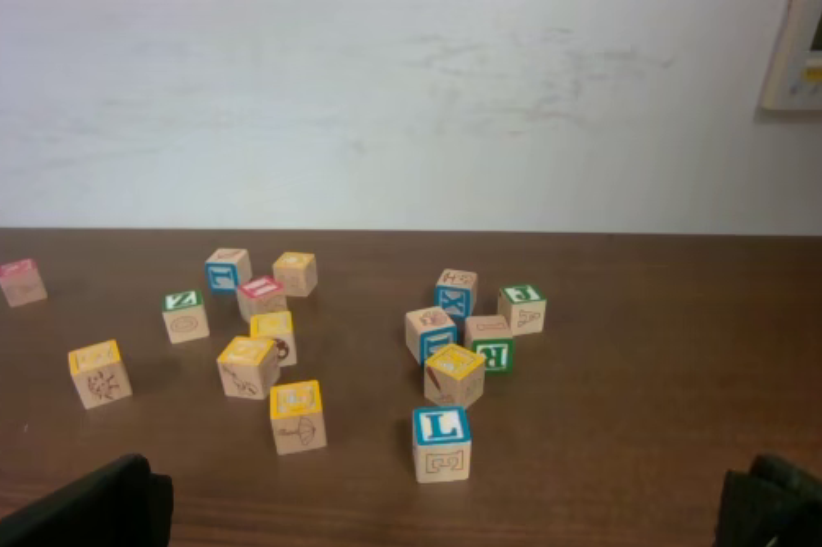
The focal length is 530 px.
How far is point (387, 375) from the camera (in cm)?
39.9
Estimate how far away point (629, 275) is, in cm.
53.7
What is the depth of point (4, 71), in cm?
56.5
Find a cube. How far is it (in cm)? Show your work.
Pixel: (95, 361)
Edges: (90, 347), (108, 401)
Apparent span = sqrt((108 - 90)^2 + (401 - 347)^2) = 57 px
True span: about 4.1 cm
Distance from the camera = focal length * true span / apparent span = 530 * 4.1 / 57 = 38.1 cm
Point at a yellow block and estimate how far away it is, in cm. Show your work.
Pixel: (295, 398)
Edges: (270, 403), (320, 395)
Apparent span = sqrt((320 - 270)^2 + (403 - 395)^2) = 51 px
True span: about 3.1 cm
Distance from the camera = focal length * true span / apparent span = 530 * 3.1 / 51 = 32.2 cm
